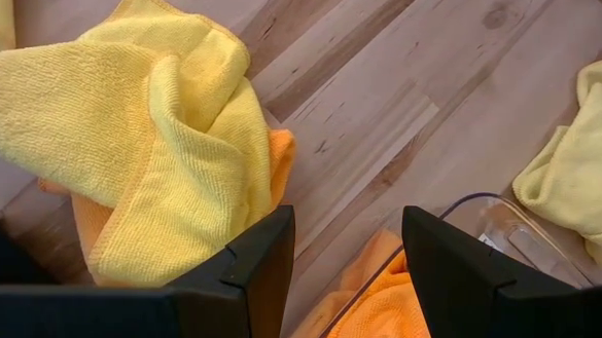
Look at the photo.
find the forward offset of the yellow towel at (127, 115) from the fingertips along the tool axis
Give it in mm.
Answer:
That'd be 126 millimetres.
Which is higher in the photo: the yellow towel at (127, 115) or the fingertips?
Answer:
In the photo, the yellow towel at (127, 115) appears higher than the fingertips.
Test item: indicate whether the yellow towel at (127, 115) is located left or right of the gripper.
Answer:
Left, as far as I can tell.
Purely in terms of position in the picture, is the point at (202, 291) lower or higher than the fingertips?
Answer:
The point at (202, 291) is lower in the picture.
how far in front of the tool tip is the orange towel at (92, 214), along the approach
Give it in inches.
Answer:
The orange towel at (92, 214) is 3.9 inches ahead.
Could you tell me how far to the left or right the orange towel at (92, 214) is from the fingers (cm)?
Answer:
Approximately 16.5 centimetres to the left.
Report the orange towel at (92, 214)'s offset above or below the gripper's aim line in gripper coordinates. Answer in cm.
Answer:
Shift 5.1 centimetres down.
